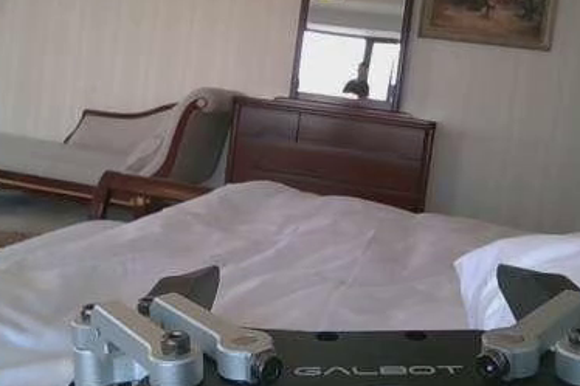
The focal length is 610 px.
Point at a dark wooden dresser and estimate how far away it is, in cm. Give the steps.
Position in the image: (326, 149)
Opposite edges: (234, 134), (428, 165)
Span in pixels = √((428 - 234)² + (165 - 134)²) = 196 px
Real span ≈ 107.4 cm
Depth = focal length × real span / span in pixels = 610 × 107.4 / 196 = 334.3 cm
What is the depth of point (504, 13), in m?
3.556
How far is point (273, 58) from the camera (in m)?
3.783
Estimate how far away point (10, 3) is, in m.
4.032
